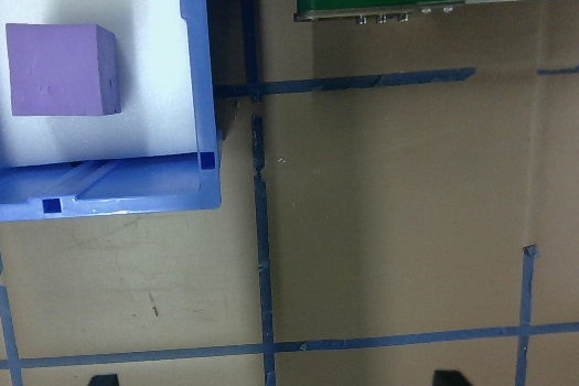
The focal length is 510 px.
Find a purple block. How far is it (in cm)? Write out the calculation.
Pixel: (61, 63)
Edges: (10, 70), (116, 70)
Apparent size = 116 - 10 = 106 px
Physical size ≈ 7.2 cm
Distance from the camera = focal length × physical size / apparent size = 510 × 7.2 / 106 = 34.6 cm
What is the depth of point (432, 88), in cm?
42.5
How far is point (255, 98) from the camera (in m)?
0.427
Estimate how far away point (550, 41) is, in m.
0.416
